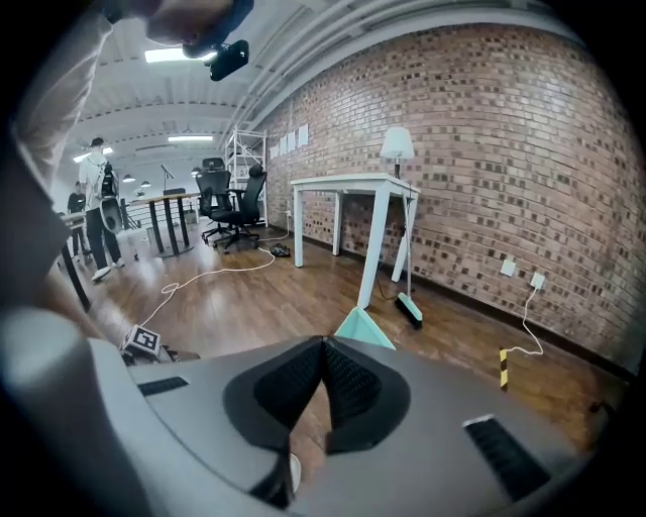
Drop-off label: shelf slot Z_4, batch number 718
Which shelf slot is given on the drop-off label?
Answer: Slot Z_4
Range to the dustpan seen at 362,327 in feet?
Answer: 1.8 feet, roughly.
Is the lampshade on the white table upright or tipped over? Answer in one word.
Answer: Upright
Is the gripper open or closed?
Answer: Slightly open, with the tips almost touching
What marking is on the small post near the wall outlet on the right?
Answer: Yellow and black stripes
